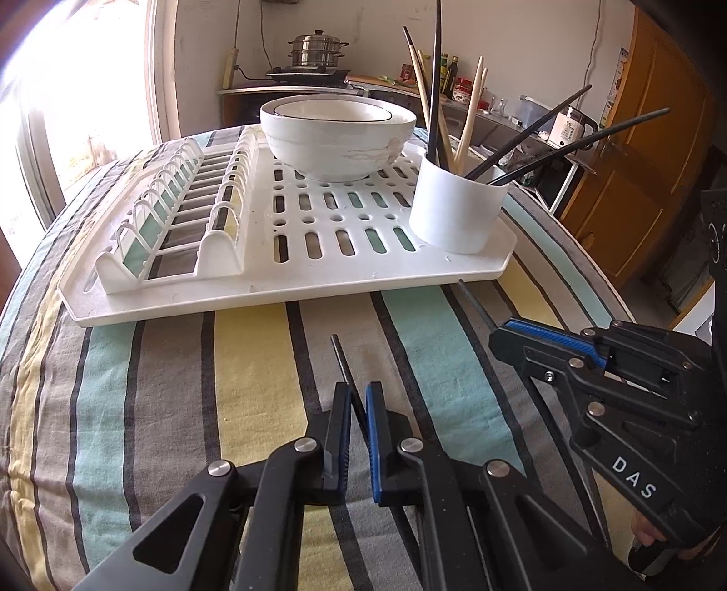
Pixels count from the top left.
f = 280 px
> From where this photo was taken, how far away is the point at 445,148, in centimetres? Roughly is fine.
18 cm
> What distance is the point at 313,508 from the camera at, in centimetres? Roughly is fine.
10 cm
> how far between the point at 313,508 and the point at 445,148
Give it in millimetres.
247 mm
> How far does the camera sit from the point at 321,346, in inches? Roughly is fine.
6 in
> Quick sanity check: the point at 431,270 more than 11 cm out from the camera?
yep
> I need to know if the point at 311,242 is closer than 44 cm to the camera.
yep
